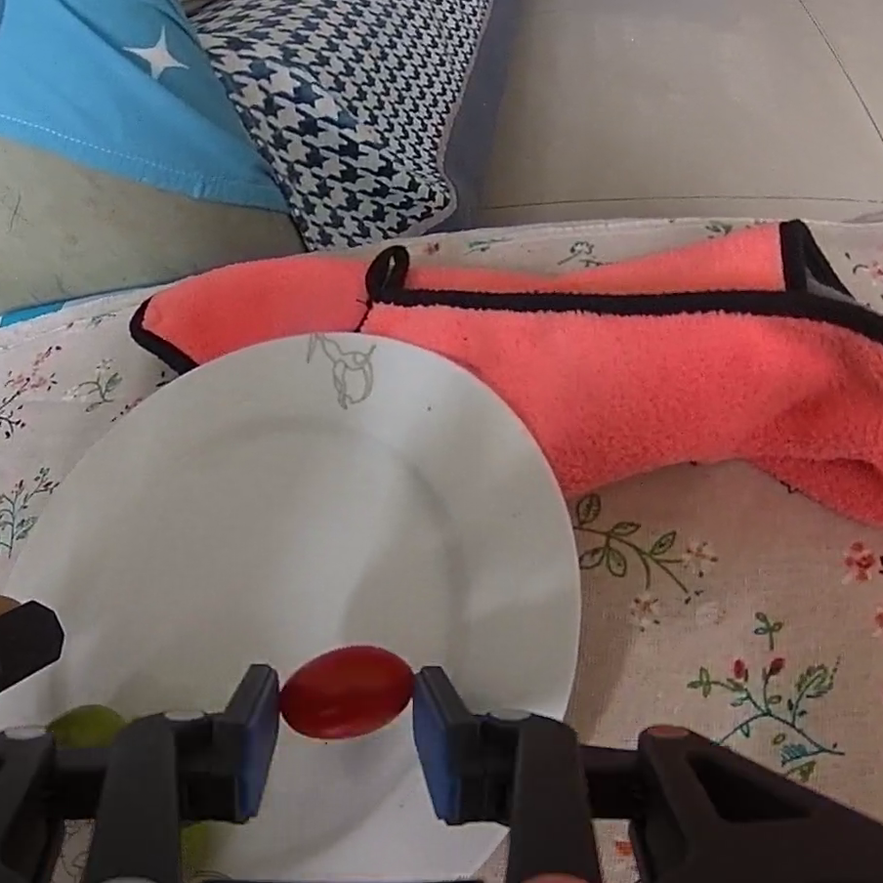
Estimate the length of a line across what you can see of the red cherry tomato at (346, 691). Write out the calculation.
Actual size ≈ 1.8 cm
Edge pixels: (338, 648), (356, 738)
Size in the image = sqrt((356 - 338)^2 + (738 - 648)^2) = 92 px
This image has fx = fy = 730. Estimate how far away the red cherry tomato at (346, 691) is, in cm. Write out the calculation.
Distance from the camera = focal length * actual size / size in the image = 730 * 1.8 / 92 = 14.3 cm
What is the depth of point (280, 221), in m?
0.36
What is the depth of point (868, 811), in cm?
12.8
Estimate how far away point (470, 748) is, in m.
0.10
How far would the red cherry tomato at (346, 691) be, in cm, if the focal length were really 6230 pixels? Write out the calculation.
Distance from the camera = focal length * actual size / size in the image = 6230 * 1.8 / 92 = 121.9 cm
